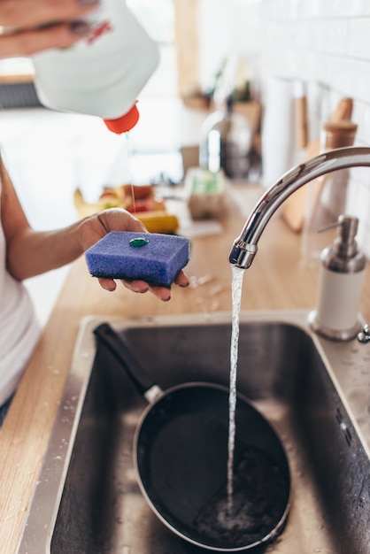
which farther the black frying pan vs the blue sponge:
The black frying pan.
camera-nearest of the orange bottle cap and the soap dispenser:
The orange bottle cap.
distance camera to the spot at (x=365, y=128):
0.906 m.
the spot at (x=348, y=238) depth:
0.756 m.
range to the spot at (x=195, y=330):
0.875 m.
viewer distance to the spot at (x=365, y=153):
0.602 m.
